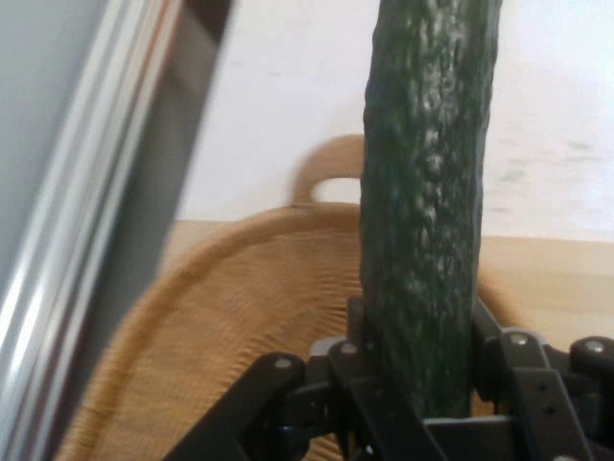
Q1. Which is at a greater distance from the camera, pixel 316,56 or the cucumber? Not visible? Then just say skip.
A1. Pixel 316,56

Q2. Distance of pixel 264,380 from the lens (millimetres)?
A2. 126 millimetres

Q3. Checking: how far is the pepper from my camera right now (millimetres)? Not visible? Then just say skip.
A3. skip

Q4. Point to the basket. Not visible? Then just say skip.
A4. 222,318

